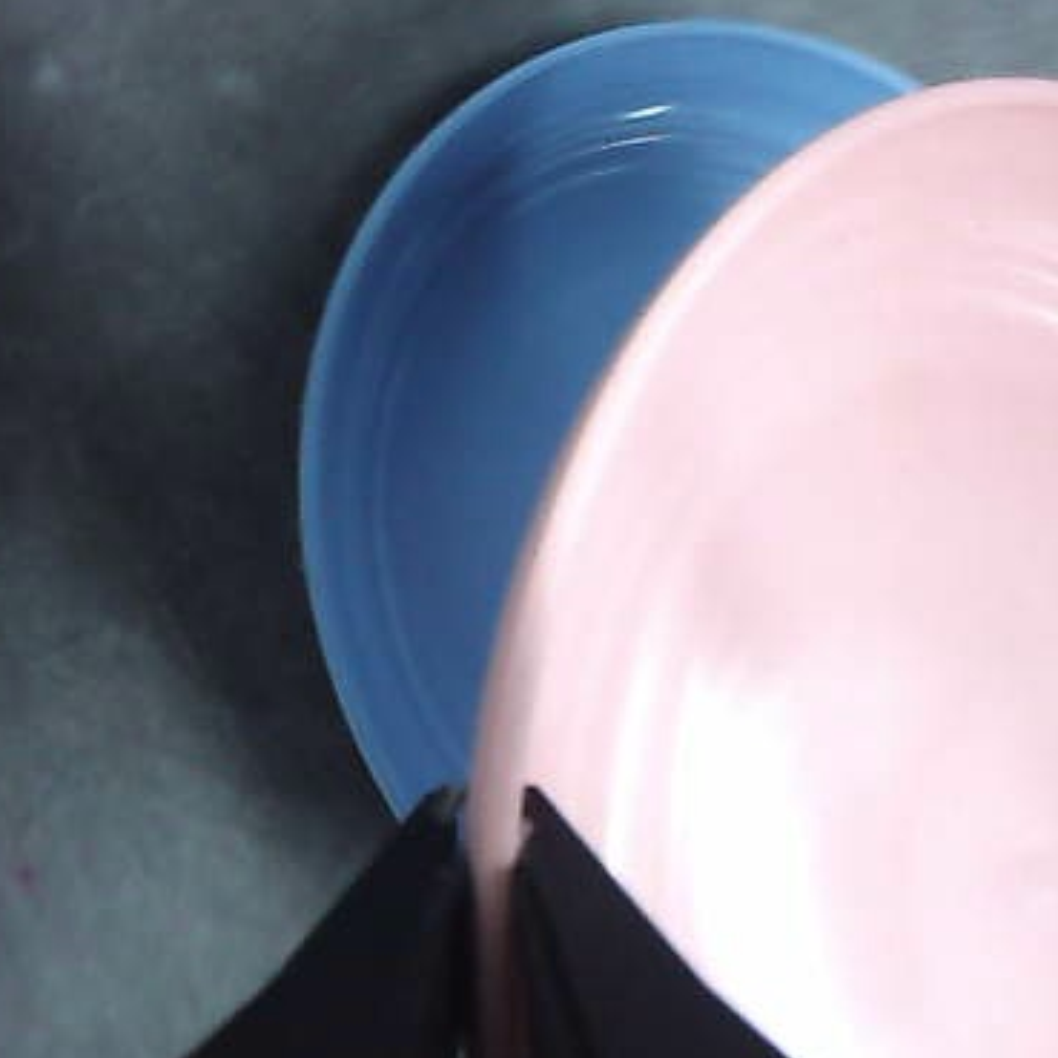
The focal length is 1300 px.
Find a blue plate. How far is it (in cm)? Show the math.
Location: (511, 248)
Edge pixels: (321, 640), (723, 23)
Apparent size = sqrt((723 - 321)^2 + (640 - 23)^2) = 736 px
Real size: about 14.3 cm
Distance from the camera = focal length * real size / apparent size = 1300 * 14.3 / 736 = 25.3 cm
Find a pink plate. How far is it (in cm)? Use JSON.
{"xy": [939, 655], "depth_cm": 15.6}
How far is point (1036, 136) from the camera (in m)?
0.167
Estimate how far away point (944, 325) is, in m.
0.165
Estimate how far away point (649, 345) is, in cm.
11.9
